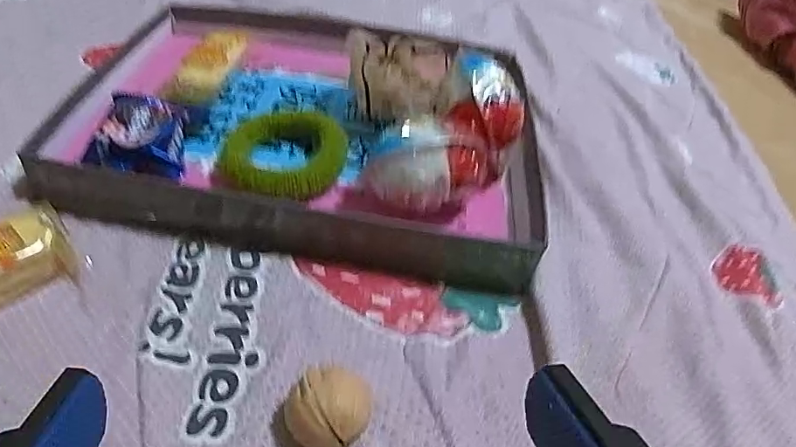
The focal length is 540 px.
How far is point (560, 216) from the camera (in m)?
0.307
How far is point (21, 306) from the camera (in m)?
0.237
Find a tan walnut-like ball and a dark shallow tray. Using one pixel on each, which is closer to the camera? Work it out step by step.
Tan walnut-like ball: pixel (327, 411), depth ≈ 18.3 cm
Dark shallow tray: pixel (290, 226), depth ≈ 27.2 cm
Compare the depths: 18.3 < 27.2
Closer: tan walnut-like ball
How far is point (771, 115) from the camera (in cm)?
47.4
